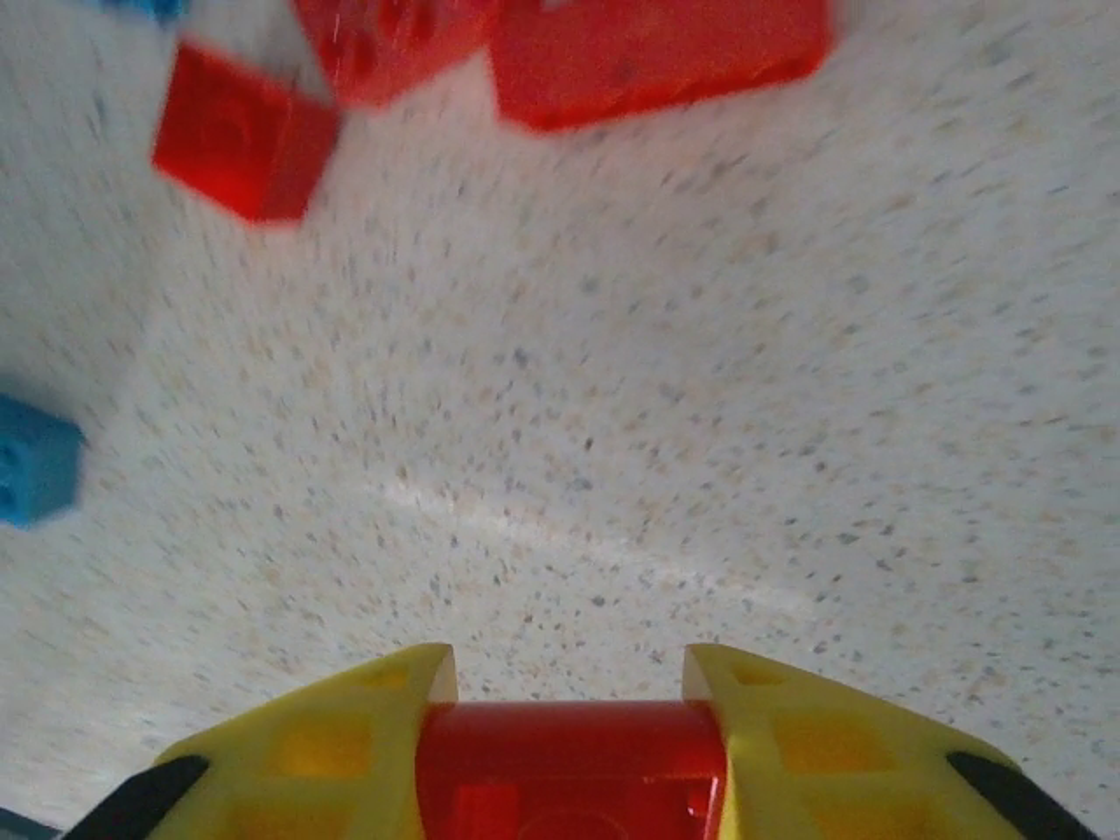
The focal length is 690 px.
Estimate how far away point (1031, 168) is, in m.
0.144
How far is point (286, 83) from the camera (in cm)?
17.4
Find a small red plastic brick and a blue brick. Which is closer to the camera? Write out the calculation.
Small red plastic brick: at (247, 140), depth ≈ 15.8 cm
Blue brick: at (41, 445), depth ≈ 21.2 cm
Compare the depths: 15.8 < 21.2
Closer to the camera: small red plastic brick
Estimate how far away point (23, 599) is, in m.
0.256
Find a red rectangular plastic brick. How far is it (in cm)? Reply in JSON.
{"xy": [378, 48], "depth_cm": 14.7}
